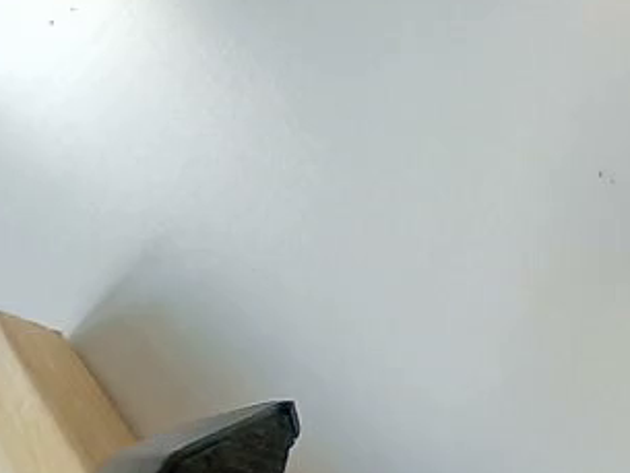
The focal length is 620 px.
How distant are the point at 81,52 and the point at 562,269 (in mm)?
238

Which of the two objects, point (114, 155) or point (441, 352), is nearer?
point (441, 352)

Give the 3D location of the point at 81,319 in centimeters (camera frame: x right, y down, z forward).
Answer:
(-6.4, 2.5, 19.7)

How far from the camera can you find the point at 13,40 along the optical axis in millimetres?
346

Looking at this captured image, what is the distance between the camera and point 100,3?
0.315 meters

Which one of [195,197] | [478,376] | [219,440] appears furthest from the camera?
[195,197]

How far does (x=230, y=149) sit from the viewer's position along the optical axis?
0.204 m

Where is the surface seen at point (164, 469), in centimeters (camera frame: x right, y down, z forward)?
(-1.6, 2.5, 7.0)

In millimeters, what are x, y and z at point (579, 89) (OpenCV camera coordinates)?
(59, -33, 141)

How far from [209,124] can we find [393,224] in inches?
3.43

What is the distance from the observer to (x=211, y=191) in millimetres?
198

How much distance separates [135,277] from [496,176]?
4.23 inches

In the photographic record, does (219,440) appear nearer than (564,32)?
Yes

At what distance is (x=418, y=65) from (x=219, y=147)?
65mm

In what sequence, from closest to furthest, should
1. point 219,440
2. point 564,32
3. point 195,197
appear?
1. point 219,440
2. point 564,32
3. point 195,197

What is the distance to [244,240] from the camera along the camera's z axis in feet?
0.582

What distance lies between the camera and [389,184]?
15.9 centimetres

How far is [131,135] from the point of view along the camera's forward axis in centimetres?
24.0

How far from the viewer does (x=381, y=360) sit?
0.428ft

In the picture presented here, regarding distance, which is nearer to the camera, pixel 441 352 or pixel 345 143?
pixel 441 352

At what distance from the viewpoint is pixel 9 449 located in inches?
5.67

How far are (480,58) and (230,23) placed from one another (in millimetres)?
107
